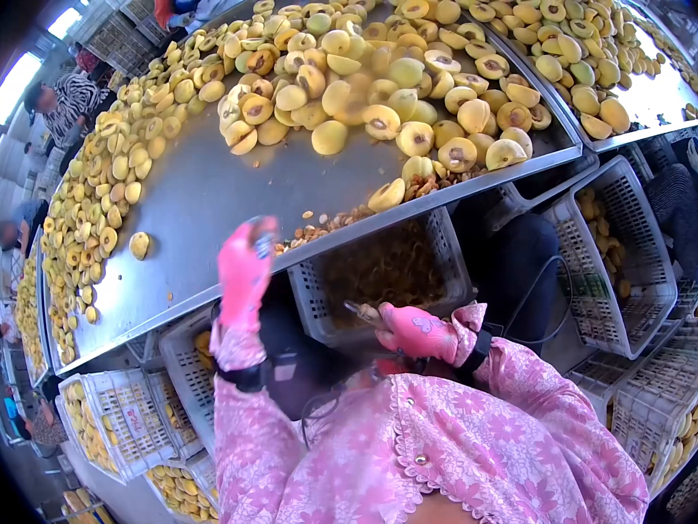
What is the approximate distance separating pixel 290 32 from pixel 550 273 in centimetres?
76.6

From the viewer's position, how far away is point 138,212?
0.612m

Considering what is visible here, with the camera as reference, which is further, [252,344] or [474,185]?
[474,185]

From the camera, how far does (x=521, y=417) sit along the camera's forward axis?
8.09 inches

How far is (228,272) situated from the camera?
29.1cm

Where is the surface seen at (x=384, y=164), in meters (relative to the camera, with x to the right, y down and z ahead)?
(0.061, -0.170, 0.447)

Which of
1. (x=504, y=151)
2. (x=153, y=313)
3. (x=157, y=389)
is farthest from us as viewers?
(x=157, y=389)

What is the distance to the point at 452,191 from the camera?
1.184ft

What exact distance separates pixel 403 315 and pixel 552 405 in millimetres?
241

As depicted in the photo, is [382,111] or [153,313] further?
[153,313]

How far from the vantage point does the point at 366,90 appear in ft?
1.390

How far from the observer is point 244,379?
0.911 ft

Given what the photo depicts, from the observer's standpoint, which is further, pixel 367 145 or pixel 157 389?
pixel 157 389

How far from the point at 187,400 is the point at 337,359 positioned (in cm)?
54.1

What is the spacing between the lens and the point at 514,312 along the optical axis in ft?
1.100

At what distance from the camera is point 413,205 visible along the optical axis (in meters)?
0.371

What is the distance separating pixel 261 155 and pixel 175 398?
89.9cm

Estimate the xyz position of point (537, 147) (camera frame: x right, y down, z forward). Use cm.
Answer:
(37.6, -23.4, 40.6)

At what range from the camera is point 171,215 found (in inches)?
22.20

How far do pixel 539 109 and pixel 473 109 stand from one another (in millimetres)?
164

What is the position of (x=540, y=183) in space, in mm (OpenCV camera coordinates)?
(602, -253, 666)

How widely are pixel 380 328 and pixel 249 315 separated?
0.637 ft

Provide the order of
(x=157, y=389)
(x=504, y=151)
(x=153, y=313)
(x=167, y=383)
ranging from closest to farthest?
(x=504, y=151) < (x=153, y=313) < (x=157, y=389) < (x=167, y=383)
